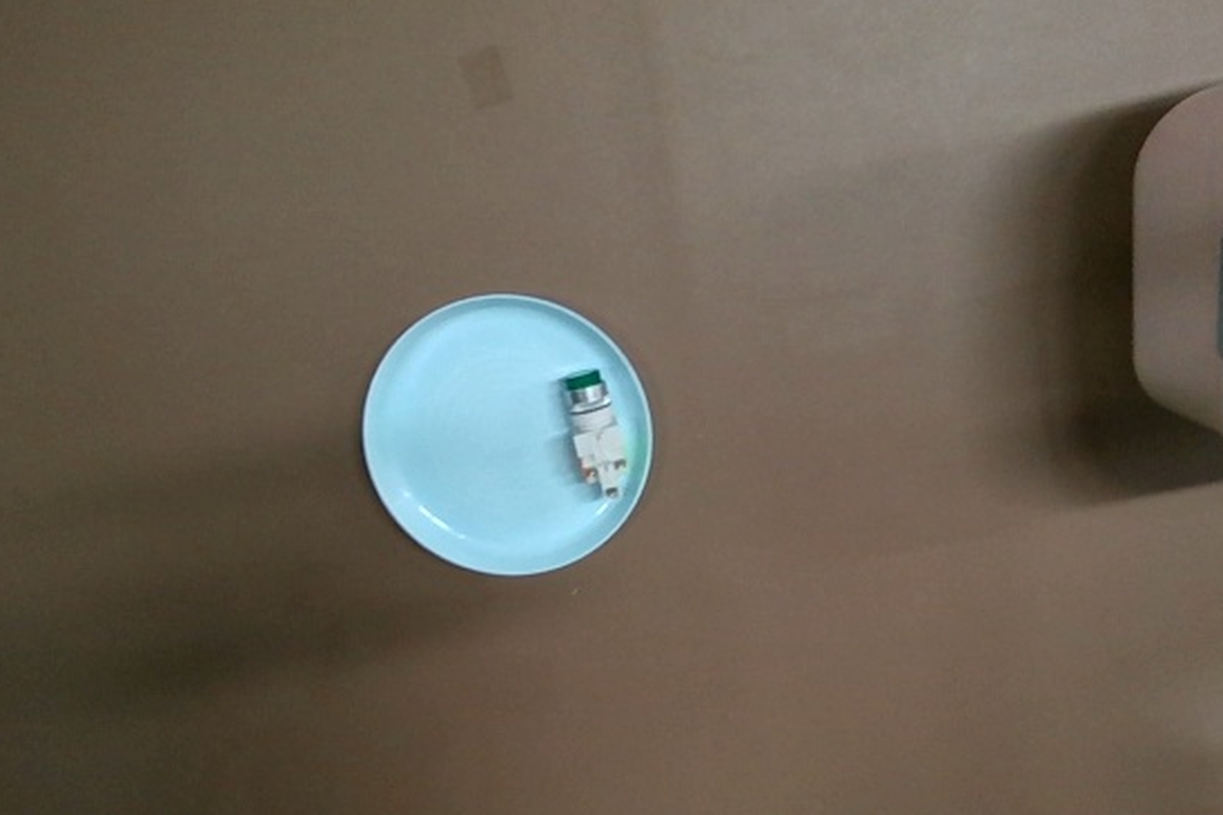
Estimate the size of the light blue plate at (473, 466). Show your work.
Real span ≈ 18.6 cm
Edge pixels: (364, 434), (651, 434)
Span in the image = 651 - 364 = 287 px
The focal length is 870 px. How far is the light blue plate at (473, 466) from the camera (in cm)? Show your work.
Depth = focal length × real span / span in the image = 870 × 18.6 / 287 = 56.4 cm
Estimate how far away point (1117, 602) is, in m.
0.63
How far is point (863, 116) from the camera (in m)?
0.52
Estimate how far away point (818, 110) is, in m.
0.52
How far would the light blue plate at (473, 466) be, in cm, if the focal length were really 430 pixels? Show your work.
Depth = focal length × real span / span in the image = 430 × 18.6 / 287 = 27.9 cm
